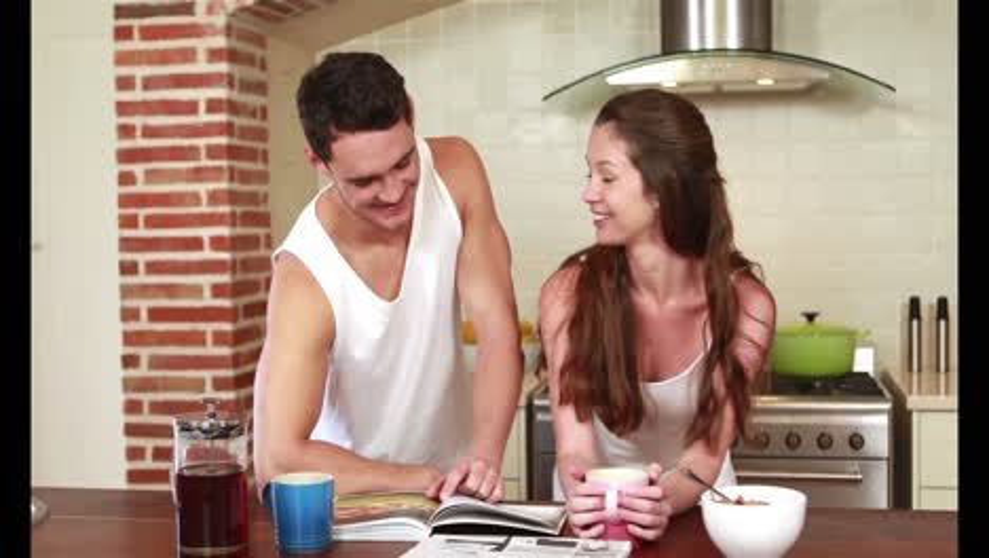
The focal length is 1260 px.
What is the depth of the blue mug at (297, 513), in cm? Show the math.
Opposite edges: (301, 472), (301, 555)
Real size: about 11.7 cm
Size in pixels = 555 - 472 = 83 px
Distance from the camera = focal length * real size / size in pixels = 1260 * 11.7 / 83 = 177.6 cm
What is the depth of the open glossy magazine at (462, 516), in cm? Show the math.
Opposite edges: (335, 517), (564, 517)
Real size: about 33.7 cm
Size in pixels = 564 - 335 = 229 px
Distance from the camera = focal length * real size / size in pixels = 1260 * 33.7 / 229 = 185.4 cm
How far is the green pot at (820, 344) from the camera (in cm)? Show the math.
Opposite edges: (772, 343), (857, 343)
Real size: about 26.9 cm
Size in pixels = 857 - 772 = 85 px
Distance from the camera = focal length * real size / size in pixels = 1260 * 26.9 / 85 = 398.8 cm
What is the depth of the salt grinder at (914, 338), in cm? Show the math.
Opposite edges: (914, 295), (913, 373)
Real size: about 26.0 cm
Size in pixels = sqrt((914 - 913)^2 + (373 - 295)^2) = 78 px
Distance from the camera = focal length * real size / size in pixels = 1260 * 26.0 / 78 = 420.0 cm
